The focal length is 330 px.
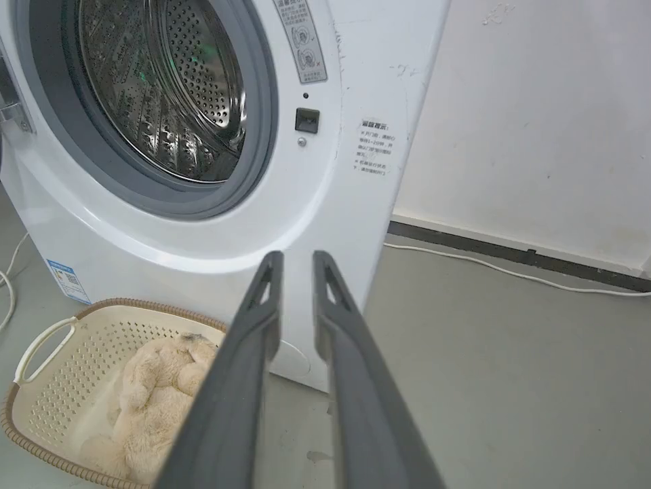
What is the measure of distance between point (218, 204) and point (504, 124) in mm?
657

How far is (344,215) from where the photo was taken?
34.4cm

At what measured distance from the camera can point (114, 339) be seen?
54.7 cm

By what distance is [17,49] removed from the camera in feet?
1.123

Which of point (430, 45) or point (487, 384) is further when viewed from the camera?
point (487, 384)

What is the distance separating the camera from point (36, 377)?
420 millimetres

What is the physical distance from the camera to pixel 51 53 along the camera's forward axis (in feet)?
1.207

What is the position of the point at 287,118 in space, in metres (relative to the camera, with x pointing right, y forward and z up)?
(-0.038, 0.320, 0.123)

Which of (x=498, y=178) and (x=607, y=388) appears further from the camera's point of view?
(x=498, y=178)

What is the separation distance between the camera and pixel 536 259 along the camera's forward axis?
35.82 inches

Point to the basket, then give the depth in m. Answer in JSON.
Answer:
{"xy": [60, 379], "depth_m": 0.465}

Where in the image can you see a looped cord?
(13, 298)

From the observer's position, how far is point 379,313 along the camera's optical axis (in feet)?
2.519

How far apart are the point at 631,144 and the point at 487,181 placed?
271 mm

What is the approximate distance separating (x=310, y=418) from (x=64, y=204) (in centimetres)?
53.2

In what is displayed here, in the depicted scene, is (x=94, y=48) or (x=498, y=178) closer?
(x=94, y=48)

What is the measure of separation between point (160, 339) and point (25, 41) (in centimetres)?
45.5

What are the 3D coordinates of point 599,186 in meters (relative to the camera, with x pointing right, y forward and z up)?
(0.600, 0.775, 0.128)

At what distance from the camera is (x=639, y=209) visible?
785 mm

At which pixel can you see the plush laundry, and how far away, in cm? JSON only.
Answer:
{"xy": [155, 387], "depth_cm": 47.4}
